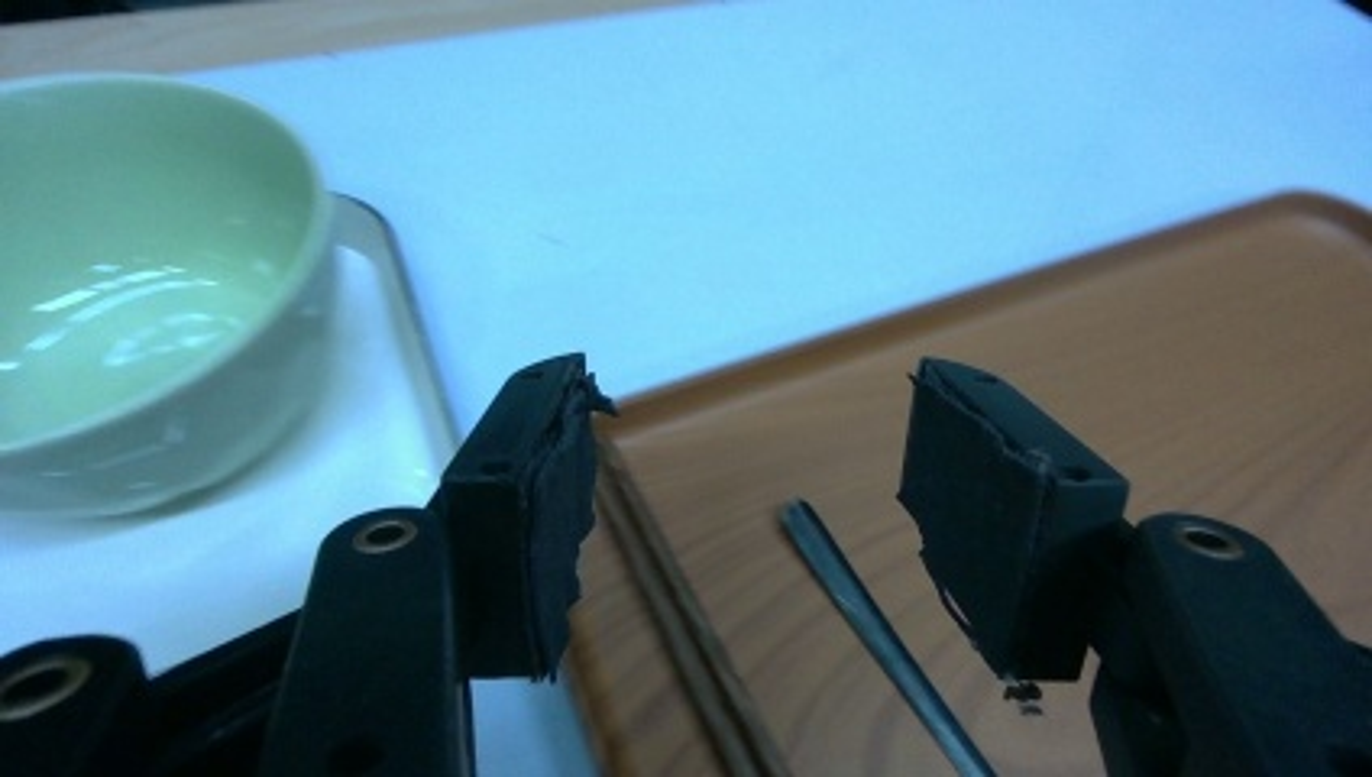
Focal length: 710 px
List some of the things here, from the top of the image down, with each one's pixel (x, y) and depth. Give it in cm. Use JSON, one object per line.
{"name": "light green bowl", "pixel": [166, 260], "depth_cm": 21.2}
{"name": "brown wooden tray", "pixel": [1221, 364], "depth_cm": 25.2}
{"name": "white tray", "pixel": [195, 574], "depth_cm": 17.8}

